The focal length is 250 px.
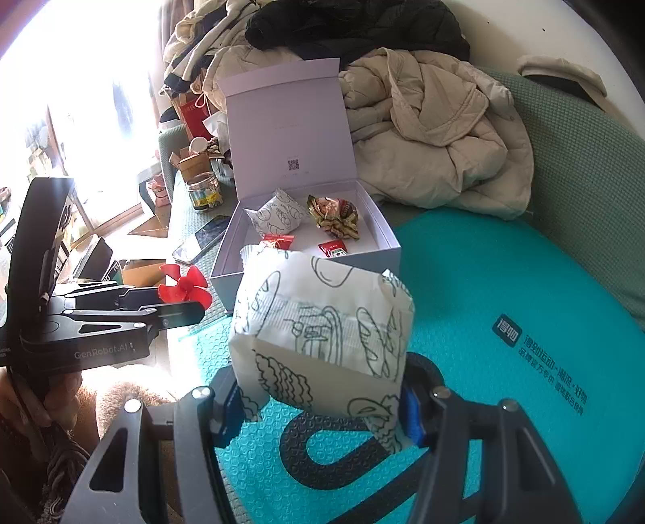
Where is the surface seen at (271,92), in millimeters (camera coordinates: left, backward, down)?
(93, -369, -358)

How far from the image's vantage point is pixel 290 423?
201mm

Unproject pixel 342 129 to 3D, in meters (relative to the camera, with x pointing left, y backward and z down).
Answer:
(-0.040, -0.398, -0.276)

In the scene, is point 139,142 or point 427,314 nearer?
point 427,314

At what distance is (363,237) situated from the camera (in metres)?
0.382

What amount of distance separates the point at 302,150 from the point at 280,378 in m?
0.422

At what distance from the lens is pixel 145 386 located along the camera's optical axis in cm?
20.8

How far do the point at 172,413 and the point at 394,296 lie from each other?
0.305 ft

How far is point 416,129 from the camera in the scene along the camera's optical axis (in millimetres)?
368

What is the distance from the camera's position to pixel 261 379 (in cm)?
8.3

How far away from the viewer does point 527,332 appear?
22.7 centimetres

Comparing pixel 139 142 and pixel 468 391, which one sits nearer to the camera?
pixel 468 391

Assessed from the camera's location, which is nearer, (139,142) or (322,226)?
(322,226)

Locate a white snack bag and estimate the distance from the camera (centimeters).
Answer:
[323, 335], 7.9 centimeters

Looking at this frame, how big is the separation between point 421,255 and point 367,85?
356 mm

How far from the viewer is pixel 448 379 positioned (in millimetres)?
211

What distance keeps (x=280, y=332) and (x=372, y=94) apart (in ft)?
1.687

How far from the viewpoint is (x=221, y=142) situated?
57.5cm
